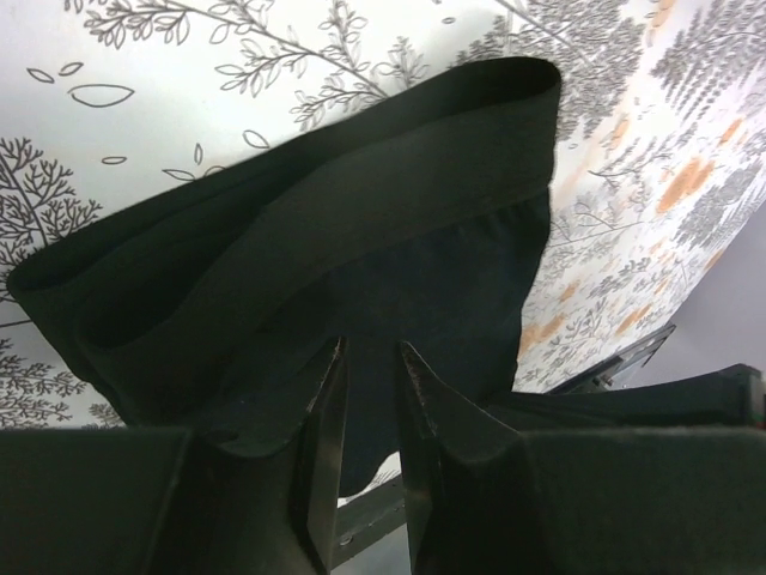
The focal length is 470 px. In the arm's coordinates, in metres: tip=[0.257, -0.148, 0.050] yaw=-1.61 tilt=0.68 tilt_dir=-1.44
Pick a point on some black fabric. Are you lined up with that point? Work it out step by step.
Black fabric: at (395, 224)
Where the gripper would land if it went straight down: (325, 304)
Gap right in the image ≈ 0.022 m
Gap up in the image ≈ 0.030 m
Image right, in the arm's axes = (cos(yaw), sin(yaw)) = (cos(-1.61), sin(-1.61)) = (-0.039, -0.999)
Image up, in the arm's axes = (-sin(yaw), cos(yaw)) = (0.999, -0.039)
Move = gap right * image right + gap up * image up = 0.022 * (-0.039, -0.999) + 0.030 * (0.999, -0.039) = (0.029, -0.023) m
New position = tip + move = (0.257, -0.148) + (0.029, -0.023) = (0.286, -0.171) m
Length of the move = sqrt(0.029^2 + (-0.023)^2) = 0.037 m
Lined up (within 0.02 m)? 0.037 >= 0.02, so no
